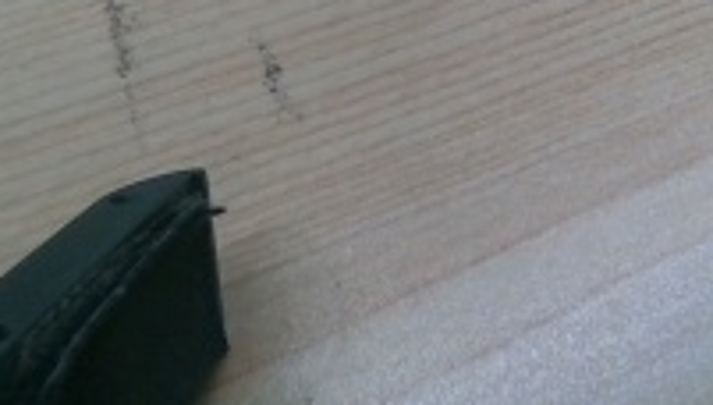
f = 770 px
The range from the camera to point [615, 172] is 106 millimetres.
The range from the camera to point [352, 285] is 105 millimetres.
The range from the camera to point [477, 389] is 97 millimetres.
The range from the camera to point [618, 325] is 98 millimetres.
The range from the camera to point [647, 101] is 110 millimetres.
